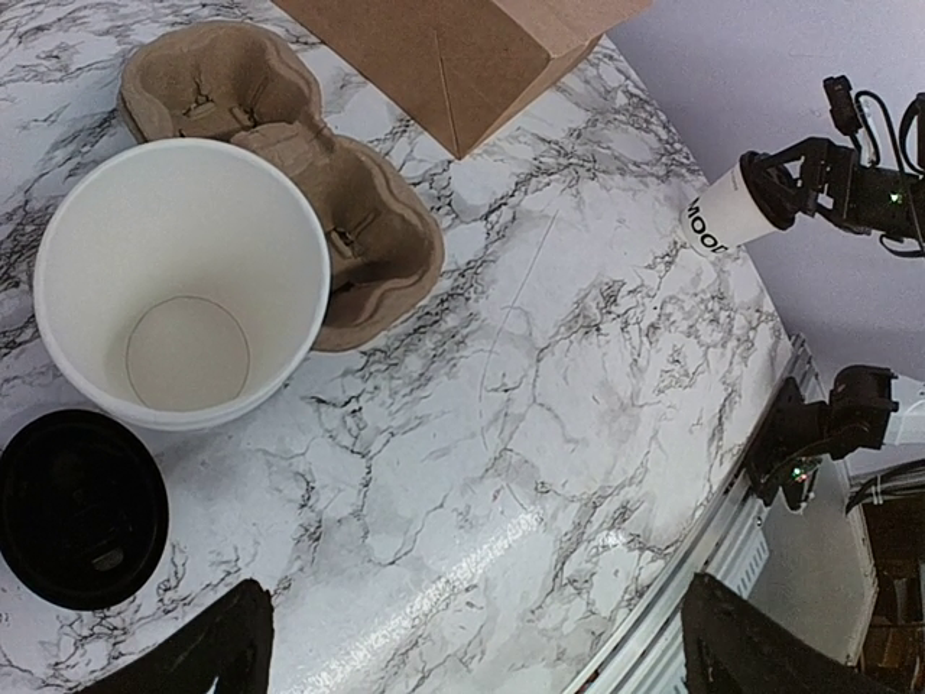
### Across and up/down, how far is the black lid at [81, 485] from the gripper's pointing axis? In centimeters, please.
The in-plane displacement from the gripper axis to the black lid at [81, 485] amounts to 18.5 cm left and 4.0 cm down.

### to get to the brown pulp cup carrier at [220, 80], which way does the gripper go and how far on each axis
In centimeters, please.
15.5 cm left, 14.1 cm up and 22.5 cm forward to reach the brown pulp cup carrier at [220, 80].

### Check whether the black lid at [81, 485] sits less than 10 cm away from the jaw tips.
No

